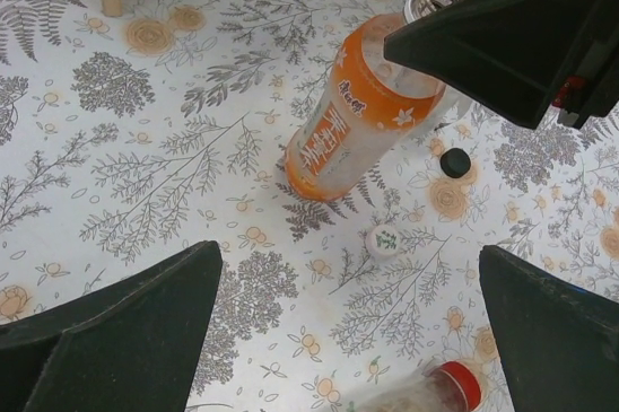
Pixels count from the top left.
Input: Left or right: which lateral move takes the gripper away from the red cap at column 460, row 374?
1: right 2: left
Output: 2
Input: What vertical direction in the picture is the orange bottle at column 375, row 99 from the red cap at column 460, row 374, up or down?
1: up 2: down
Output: 1
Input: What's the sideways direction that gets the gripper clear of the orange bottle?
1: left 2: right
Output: 1
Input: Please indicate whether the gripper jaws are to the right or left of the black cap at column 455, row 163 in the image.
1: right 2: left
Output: 2
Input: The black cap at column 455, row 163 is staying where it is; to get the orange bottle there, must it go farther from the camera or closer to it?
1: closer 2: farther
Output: 2
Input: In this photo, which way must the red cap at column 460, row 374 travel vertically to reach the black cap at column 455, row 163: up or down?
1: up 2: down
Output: 1
